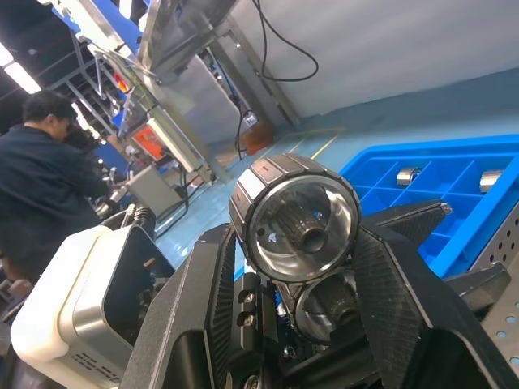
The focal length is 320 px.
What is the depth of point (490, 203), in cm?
27.5
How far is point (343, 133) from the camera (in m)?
0.783
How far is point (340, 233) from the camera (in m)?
0.090
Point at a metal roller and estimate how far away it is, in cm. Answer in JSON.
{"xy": [294, 211], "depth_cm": 8.9}
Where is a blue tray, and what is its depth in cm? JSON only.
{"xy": [452, 165], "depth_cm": 36.5}
